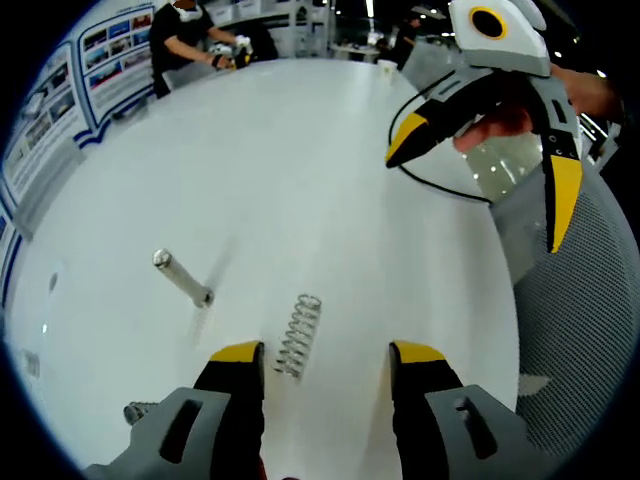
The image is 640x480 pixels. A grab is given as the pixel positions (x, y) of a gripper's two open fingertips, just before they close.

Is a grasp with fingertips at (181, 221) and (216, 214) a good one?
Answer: No

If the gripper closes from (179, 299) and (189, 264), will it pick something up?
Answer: Yes

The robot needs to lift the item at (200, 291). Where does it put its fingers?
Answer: [[167, 282], [208, 282]]

